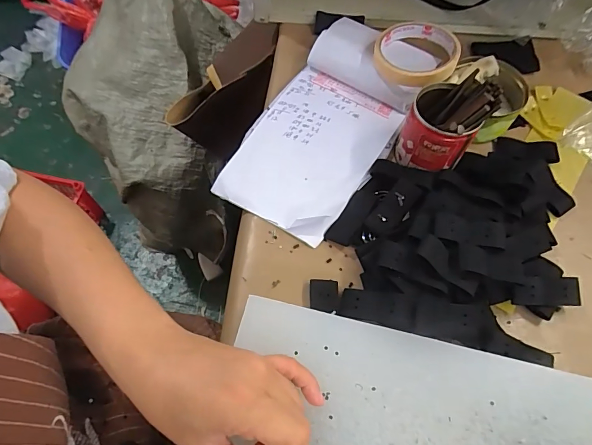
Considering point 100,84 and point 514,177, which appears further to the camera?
point 100,84

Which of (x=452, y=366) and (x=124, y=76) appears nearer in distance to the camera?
(x=452, y=366)

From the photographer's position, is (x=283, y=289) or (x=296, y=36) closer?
(x=283, y=289)

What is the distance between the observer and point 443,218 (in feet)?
1.090

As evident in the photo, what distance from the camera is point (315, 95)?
0.446 meters

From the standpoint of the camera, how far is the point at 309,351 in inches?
11.01

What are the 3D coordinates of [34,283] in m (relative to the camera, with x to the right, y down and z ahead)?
(-0.198, 0.047, 0.284)

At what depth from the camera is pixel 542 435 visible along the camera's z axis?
0.260 meters

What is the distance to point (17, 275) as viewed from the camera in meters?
0.293

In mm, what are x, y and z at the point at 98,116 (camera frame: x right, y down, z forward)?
(-433, -229, 848)

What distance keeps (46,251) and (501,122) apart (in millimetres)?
440

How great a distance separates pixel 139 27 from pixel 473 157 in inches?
31.34

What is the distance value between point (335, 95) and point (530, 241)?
0.252 m

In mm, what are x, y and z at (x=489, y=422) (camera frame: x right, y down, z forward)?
(137, 141, 262)

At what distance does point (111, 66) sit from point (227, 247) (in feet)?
1.608

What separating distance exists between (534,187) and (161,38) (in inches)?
31.17

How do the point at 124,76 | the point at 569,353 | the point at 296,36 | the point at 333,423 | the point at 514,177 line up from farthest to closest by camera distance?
1. the point at 124,76
2. the point at 296,36
3. the point at 514,177
4. the point at 569,353
5. the point at 333,423

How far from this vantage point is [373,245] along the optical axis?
1.122ft

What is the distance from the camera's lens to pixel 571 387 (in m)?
0.276

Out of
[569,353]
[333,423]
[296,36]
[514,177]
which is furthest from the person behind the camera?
[296,36]

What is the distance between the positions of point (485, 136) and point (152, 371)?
1.303ft

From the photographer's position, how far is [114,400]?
1.005 ft

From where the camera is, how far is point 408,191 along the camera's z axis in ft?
1.221
